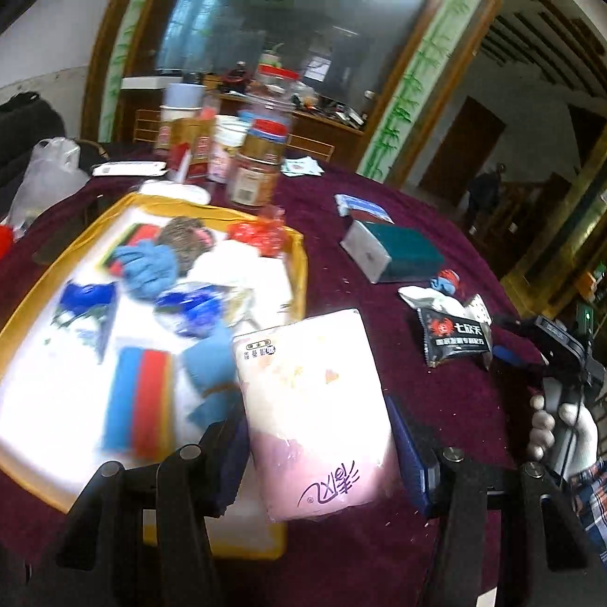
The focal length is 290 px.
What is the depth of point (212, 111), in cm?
35.5
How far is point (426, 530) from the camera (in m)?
0.18
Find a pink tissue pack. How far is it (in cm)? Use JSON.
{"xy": [321, 437], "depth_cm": 9.3}
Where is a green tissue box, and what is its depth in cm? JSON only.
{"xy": [391, 253], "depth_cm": 35.4}
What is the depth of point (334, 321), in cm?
11.1
